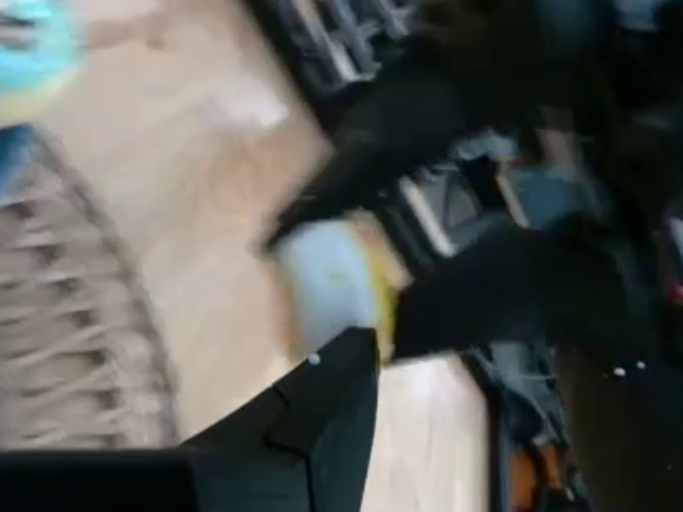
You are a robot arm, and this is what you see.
Q: How far off is pixel (435, 455) from whoever took this picture?
A: 0.460 m
Q: Can you tell how far pixel (292, 93) is from the camera?
A: 0.492 m
Q: Between pixel (292, 93) and pixel (271, 412), how far is it?
A: 0.456 m
Q: Pixel (531, 297) — depth?
A: 0.125 m
Q: Please verify whether the lens is less than 1.3 m from pixel (296, 0).
A: yep
Q: Does pixel (292, 183) appear deeper in the image than pixel (271, 412)?
A: yep
Q: What's the distance to pixel (109, 336) from the camera position?
A: 0.235 m
